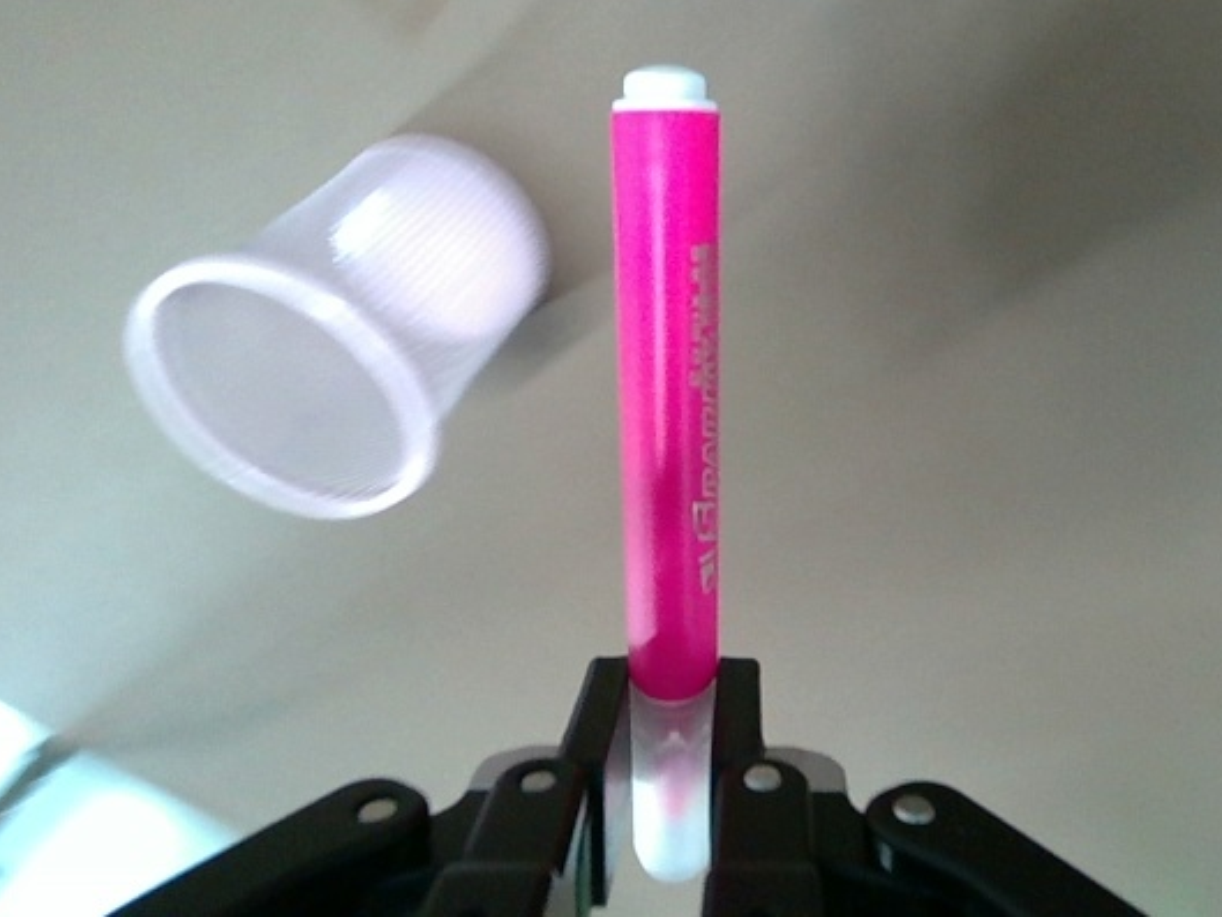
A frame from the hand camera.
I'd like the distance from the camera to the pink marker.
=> 11.8cm from the camera.
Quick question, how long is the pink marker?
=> I'd say 9.7cm.
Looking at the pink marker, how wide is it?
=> I'd put it at 1.4cm.
